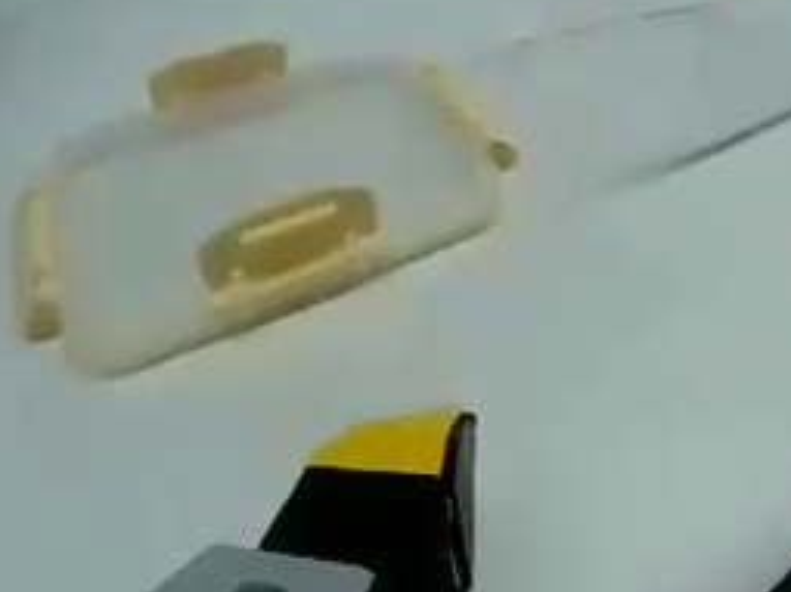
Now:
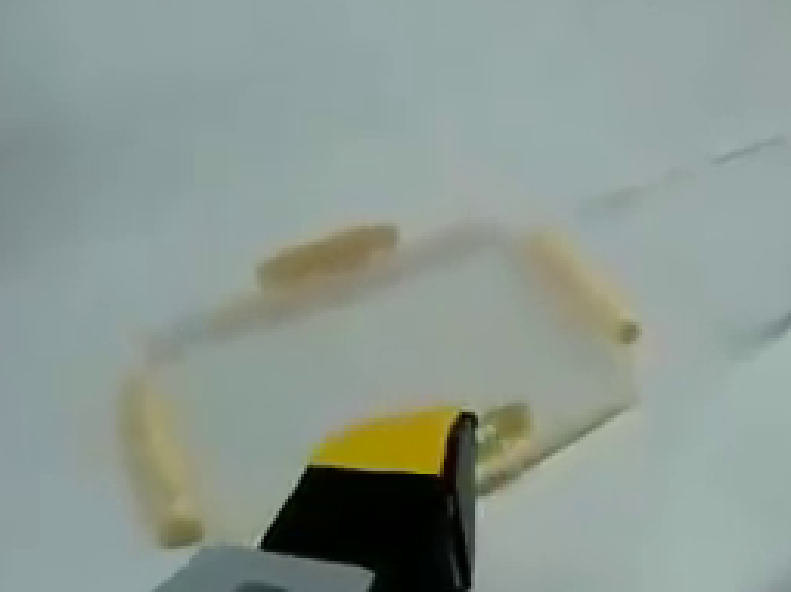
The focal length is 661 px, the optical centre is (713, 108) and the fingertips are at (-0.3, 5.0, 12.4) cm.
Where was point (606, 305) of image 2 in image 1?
[479, 128]
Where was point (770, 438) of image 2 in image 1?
[641, 267]
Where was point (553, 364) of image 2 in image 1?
[423, 182]
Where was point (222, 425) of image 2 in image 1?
[104, 229]
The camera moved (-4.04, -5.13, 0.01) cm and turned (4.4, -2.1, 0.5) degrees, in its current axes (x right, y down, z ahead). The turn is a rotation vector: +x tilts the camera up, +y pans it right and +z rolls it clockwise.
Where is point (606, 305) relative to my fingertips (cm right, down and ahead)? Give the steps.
Match in image 1: (479, 128)
Lens distortion: small
Corrected for the turn = (479, 128) rotated by (-4.4, 2.1, -0.5) degrees = (505, 180)
Parallax in y = 180 - 305 = -125 px
Pixels from centre = 180 - 108 = 72 px
Depth = (focal length * move down - pixels from centre * move ahead) / parallax = (661 * (-5.13) - 72 * 0.01) / (-125) = (-3390.93 - 0.72) / (-125) = -3391.65 / (-125) = 27.1 cm
Right of the camera ≈ -4.6 cm
Down from the camera ≈ 8.4 cm
Offset = (right, down, depth) - fingertips = (-4.6, 8.4, 27.1) - (-0.3, 5.0, 12.4) = (-4.3, 3.4, 14.7) cm
Would the fingertips close on that exact spot? no
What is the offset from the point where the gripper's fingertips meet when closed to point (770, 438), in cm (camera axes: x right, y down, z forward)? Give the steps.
Match in image 1: (641, 267)
Lens distortion: too large to triangulate
Depth ≈ 23.3 cm
Right of the camera ≈ 2.2 cm
Down from the camera ≈ 12.8 cm
Offset = (right, down, depth) - fingertips = (2.2, 12.8, 23.3) - (-0.3, 5.0, 12.4) = (2.5, 7.8, 10.9) cm
Would the fingertips close on that exact spot? no
